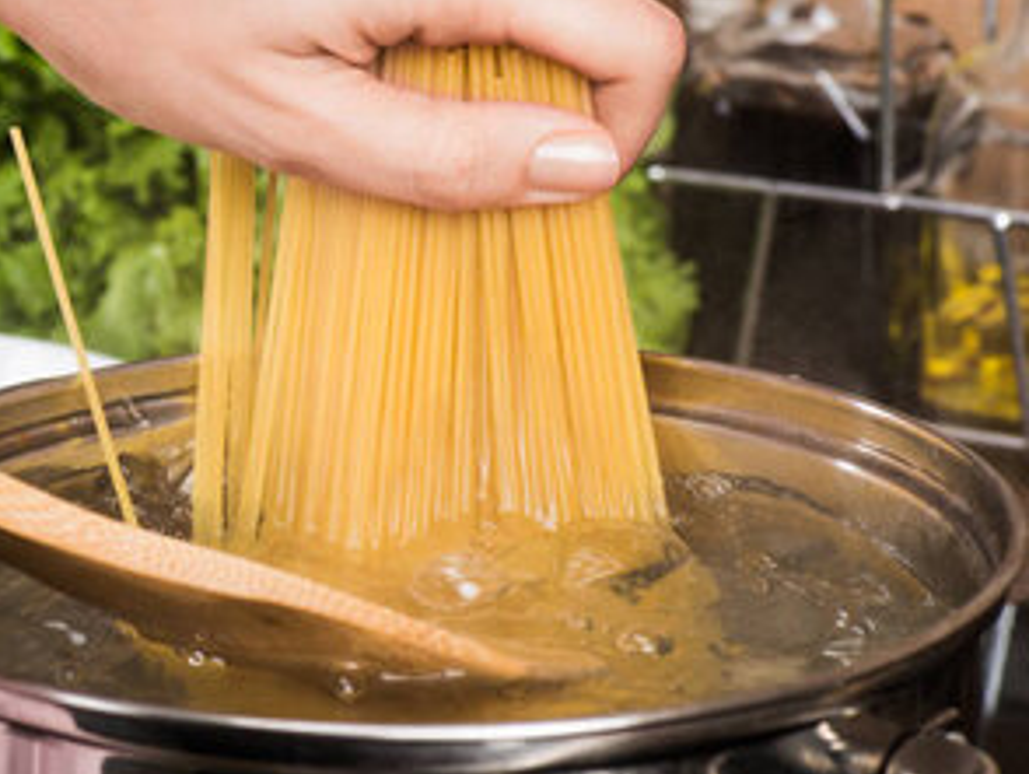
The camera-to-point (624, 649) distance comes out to 29.8 inches.
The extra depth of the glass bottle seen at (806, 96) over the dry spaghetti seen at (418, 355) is 11.4 inches.
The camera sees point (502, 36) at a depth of 31.2 inches.
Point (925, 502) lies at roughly 30.6 inches from the camera.
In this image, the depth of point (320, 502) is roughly 31.8 inches.
